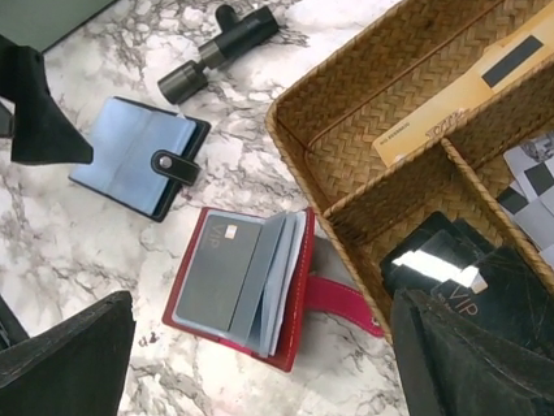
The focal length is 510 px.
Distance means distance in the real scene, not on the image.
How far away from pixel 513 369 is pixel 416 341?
46 mm

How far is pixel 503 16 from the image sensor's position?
0.364 m

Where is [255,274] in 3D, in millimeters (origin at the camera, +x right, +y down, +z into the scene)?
(-15, 49, 368)

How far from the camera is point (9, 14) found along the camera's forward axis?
61.8cm

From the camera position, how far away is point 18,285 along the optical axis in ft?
1.783

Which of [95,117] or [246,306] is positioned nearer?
[246,306]

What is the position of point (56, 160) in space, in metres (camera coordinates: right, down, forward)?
(-0.181, -0.039, 0.422)

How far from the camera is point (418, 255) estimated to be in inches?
12.73

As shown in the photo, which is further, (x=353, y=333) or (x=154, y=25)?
(x=154, y=25)

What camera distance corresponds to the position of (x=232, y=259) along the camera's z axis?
0.395m

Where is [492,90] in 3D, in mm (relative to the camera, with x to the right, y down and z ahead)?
(143, -78, 339)

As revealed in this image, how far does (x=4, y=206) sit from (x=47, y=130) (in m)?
0.241

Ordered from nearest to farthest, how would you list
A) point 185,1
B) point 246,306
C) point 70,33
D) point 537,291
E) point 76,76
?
point 537,291, point 246,306, point 185,1, point 76,76, point 70,33

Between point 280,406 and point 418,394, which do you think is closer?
point 418,394

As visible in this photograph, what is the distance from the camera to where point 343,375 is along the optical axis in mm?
331

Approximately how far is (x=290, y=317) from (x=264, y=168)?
0.154 m

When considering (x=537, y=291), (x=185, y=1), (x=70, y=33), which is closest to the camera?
(x=537, y=291)

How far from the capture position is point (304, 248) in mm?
319

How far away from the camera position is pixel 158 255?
0.455m

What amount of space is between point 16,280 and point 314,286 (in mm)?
373

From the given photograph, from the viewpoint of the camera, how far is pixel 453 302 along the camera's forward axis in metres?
0.298

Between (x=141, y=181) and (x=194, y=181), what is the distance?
2.41 inches

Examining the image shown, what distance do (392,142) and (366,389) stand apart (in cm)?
17.3
